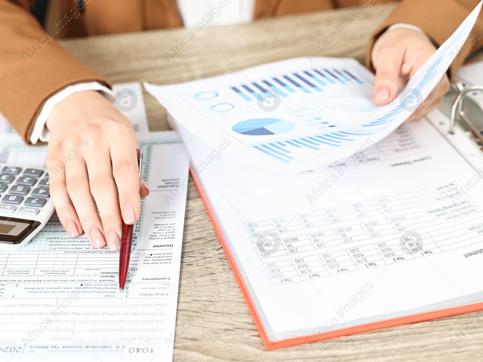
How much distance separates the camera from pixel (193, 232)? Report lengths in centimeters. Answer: 40.7
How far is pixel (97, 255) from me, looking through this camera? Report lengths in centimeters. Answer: 39.1
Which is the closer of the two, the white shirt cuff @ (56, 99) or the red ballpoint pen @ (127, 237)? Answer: red ballpoint pen
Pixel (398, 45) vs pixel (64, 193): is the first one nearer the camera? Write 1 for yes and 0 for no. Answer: 0
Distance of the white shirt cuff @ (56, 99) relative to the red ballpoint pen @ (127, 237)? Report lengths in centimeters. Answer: 17.9
